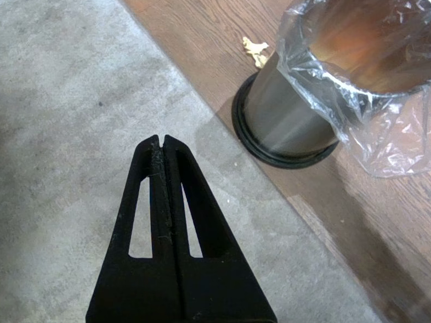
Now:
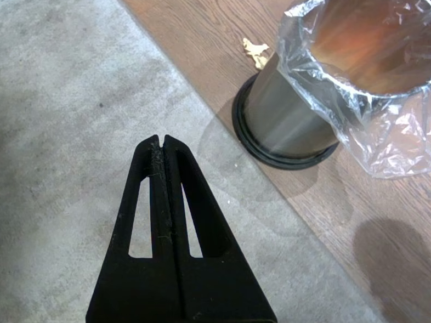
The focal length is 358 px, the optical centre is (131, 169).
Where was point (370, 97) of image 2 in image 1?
[371, 96]
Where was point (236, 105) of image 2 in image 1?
[236, 103]
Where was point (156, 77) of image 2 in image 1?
[156, 76]
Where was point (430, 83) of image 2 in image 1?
[430, 82]
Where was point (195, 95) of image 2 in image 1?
[195, 94]
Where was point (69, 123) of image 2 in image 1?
[69, 122]
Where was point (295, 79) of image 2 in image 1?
[295, 78]
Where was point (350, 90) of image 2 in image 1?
[350, 89]
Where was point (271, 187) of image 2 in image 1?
[271, 186]
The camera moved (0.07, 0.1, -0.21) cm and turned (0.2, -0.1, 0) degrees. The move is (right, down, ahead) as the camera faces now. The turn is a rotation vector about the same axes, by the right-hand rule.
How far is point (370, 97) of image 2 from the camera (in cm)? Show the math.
Match in image 1: (371, 96)
Lens distortion: small
With the camera's turn undone = (371, 96) rotated by (-0.2, 0.1, 0) degrees = (372, 97)
Parallax in x = 372 - 370 = 2 px, too small to triangulate
Estimated depth ≈ 44.6 cm
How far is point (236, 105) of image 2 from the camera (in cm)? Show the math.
Match in image 1: (236, 103)
Lens distortion: small
With the camera's turn undone = (236, 103) rotated by (-0.2, 0.1, 0) degrees = (237, 104)
Parallax in x = 237 - 236 = 1 px, too small to triangulate
Estimated depth ≈ 77.6 cm
